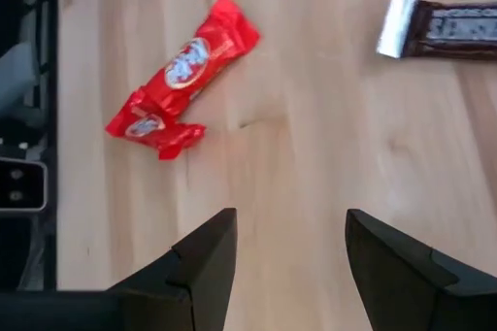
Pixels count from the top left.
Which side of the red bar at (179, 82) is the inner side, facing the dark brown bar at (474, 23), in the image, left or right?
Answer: right
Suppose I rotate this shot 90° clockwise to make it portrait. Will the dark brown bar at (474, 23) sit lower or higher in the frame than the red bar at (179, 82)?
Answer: lower
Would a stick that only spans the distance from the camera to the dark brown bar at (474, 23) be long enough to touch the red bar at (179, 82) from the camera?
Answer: no
